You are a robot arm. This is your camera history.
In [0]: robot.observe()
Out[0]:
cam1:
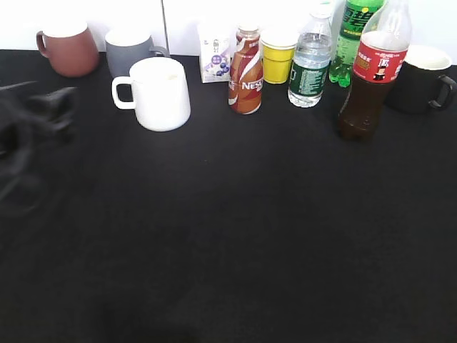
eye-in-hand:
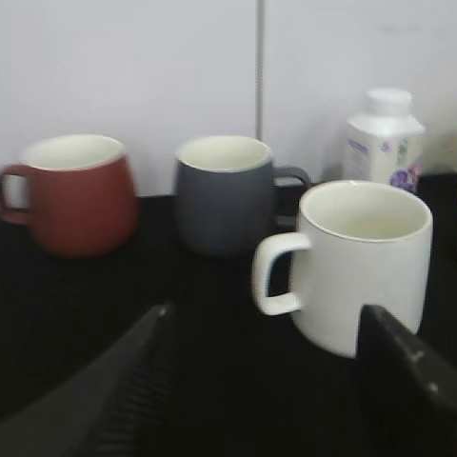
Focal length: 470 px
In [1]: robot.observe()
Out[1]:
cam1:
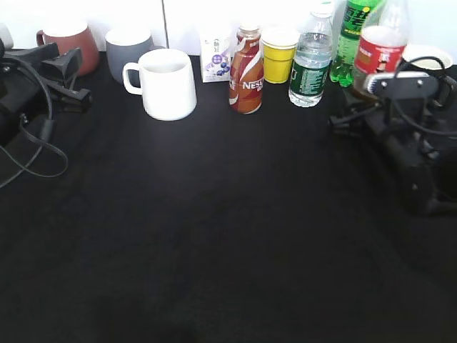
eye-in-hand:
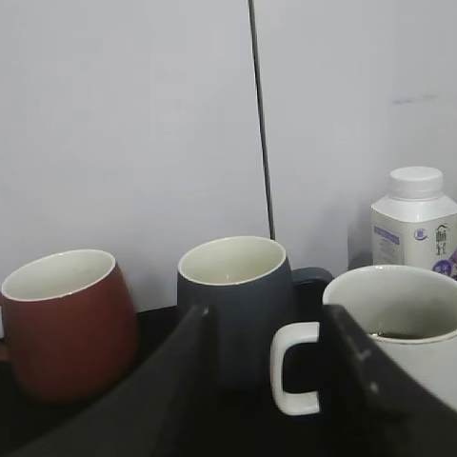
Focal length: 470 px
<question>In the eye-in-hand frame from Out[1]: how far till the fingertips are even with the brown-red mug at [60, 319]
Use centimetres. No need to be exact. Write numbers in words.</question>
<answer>sixteen centimetres</answer>
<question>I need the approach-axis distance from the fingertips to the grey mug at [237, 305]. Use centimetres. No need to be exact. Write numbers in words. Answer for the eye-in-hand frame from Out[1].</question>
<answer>sixteen centimetres</answer>
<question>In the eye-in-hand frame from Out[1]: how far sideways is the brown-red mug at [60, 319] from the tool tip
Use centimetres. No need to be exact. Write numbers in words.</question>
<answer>left by thirteen centimetres</answer>
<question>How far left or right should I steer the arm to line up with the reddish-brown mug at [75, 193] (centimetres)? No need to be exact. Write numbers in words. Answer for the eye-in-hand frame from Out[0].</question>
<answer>left by fourteen centimetres</answer>
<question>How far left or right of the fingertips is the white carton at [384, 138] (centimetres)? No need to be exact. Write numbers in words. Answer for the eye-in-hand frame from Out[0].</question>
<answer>right by eleven centimetres</answer>
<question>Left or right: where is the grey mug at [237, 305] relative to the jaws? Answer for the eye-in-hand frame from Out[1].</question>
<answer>left</answer>
